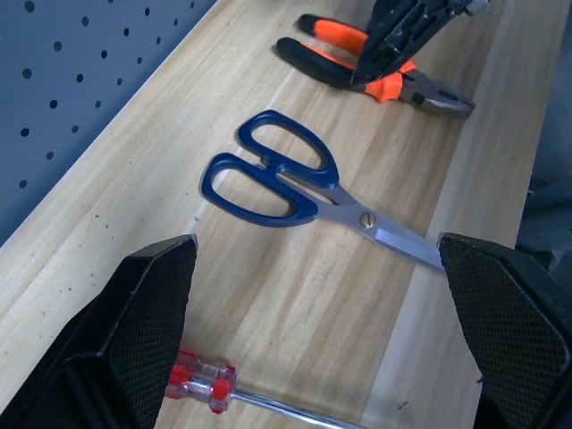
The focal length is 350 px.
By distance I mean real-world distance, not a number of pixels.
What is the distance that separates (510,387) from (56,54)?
0.264 m

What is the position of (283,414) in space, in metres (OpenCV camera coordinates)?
(-0.001, 0.095, 0.168)

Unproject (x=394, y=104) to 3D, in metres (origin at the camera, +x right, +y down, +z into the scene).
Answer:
(0.078, -0.081, 0.251)

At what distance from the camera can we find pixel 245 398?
0.170 m

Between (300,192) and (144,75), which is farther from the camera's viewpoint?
(144,75)

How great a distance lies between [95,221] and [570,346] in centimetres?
22.2

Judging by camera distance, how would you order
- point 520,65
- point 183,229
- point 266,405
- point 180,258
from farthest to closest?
point 520,65
point 183,229
point 266,405
point 180,258

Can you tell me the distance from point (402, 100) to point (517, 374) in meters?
0.222

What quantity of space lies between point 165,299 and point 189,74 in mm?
221

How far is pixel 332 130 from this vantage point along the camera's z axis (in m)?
0.241

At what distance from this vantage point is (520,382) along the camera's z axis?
0.213ft

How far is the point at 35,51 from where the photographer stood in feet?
0.639

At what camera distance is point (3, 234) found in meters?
0.220

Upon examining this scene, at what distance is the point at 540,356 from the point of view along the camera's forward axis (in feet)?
0.199

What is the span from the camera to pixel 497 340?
0.073 meters

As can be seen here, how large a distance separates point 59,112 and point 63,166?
37mm

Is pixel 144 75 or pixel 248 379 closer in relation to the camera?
pixel 248 379

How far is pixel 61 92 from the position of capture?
0.727 feet

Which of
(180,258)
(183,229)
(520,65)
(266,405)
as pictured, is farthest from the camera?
(520,65)

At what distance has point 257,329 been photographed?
186mm

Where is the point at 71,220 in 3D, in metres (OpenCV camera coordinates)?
(-0.129, 0.002, 0.210)

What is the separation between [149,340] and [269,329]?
4.79 inches

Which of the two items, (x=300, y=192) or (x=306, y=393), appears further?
(x=300, y=192)
